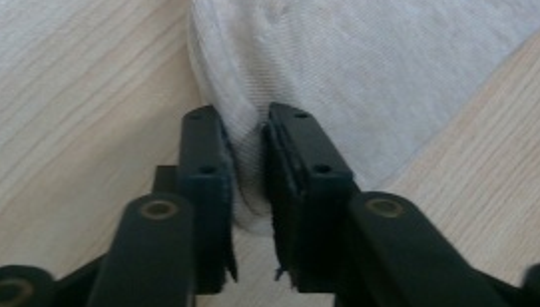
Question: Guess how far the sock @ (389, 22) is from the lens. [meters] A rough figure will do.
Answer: 0.10 m

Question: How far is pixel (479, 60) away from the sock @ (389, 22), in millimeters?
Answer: 26 mm

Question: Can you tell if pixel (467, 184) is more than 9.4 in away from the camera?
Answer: no

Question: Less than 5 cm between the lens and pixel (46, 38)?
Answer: no

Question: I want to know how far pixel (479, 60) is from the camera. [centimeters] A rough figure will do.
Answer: 11 cm

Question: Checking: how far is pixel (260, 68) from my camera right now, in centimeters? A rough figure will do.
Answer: 9 cm

